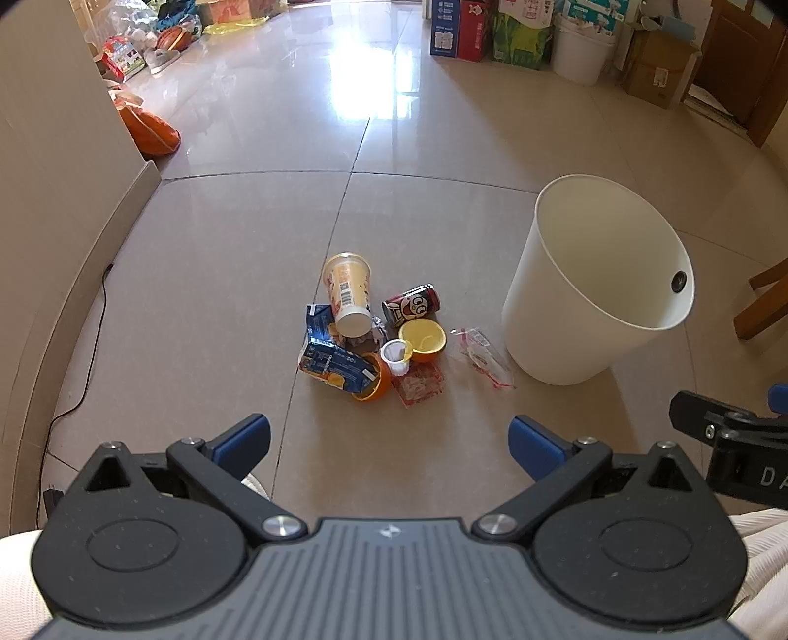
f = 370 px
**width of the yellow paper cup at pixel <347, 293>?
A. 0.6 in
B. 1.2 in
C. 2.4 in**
C

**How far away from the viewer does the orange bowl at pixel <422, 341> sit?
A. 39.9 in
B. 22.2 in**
B

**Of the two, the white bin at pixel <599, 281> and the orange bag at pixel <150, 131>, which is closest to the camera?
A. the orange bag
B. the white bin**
B

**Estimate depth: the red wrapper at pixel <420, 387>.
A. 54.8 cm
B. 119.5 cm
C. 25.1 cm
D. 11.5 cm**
A

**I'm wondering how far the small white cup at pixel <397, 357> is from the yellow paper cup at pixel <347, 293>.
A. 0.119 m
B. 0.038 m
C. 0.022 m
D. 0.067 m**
A

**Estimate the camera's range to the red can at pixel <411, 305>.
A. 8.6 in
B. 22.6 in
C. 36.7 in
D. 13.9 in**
B

